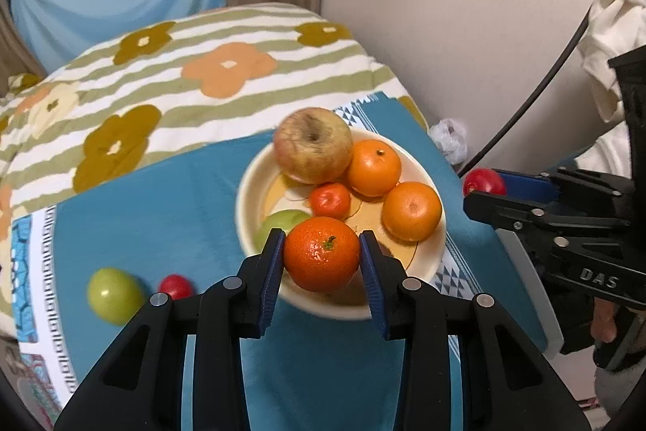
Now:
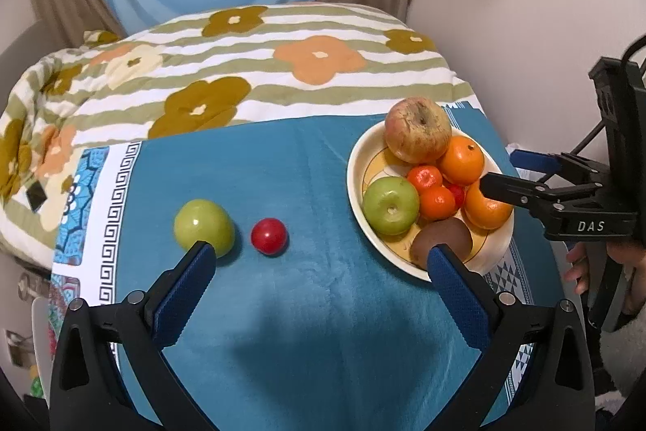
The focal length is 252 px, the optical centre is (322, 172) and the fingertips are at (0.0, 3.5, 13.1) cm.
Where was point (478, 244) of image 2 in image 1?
[407, 258]
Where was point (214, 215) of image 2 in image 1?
[119, 283]
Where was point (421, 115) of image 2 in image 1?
[311, 129]
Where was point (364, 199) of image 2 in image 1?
[259, 236]
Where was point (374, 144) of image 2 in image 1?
[267, 169]
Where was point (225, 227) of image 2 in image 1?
[132, 292]
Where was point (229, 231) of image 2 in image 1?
[137, 294]
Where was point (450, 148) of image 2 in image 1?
[355, 159]
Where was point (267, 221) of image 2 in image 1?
[170, 278]
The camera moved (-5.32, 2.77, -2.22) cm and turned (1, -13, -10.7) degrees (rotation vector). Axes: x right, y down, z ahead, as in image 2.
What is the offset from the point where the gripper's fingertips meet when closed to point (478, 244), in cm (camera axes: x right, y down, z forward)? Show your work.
Match in image 1: (407, 258)
Lens distortion: too large to triangulate
Depth ≈ 22.7 cm
Right of the camera ≈ 16.8 cm
Down from the camera ≈ 7.8 cm
Offset = (right, down, depth) - fingertips = (16.8, 7.8, 22.7) - (0.0, 3.5, 13.1) = (16.8, 4.3, 9.6) cm
Between the fingers? no
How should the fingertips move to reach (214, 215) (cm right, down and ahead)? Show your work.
Match in image 1: (119, 283)
Lens distortion: too large to triangulate
Depth ≈ 18.9 cm
Right of the camera ≈ -8.8 cm
Down from the camera ≈ 3.5 cm
Offset = (right, down, depth) - fingertips = (-8.8, 3.5, 18.9) - (0.0, 3.5, 13.1) = (-8.8, 0.0, 5.8) cm
Between the fingers? no
